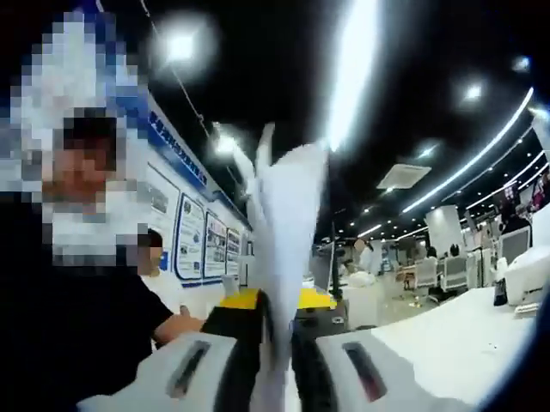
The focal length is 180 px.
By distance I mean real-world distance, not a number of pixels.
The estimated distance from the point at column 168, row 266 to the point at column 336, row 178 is 325 cm.
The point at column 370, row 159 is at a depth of 282 cm.
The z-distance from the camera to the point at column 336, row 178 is 346 cm.
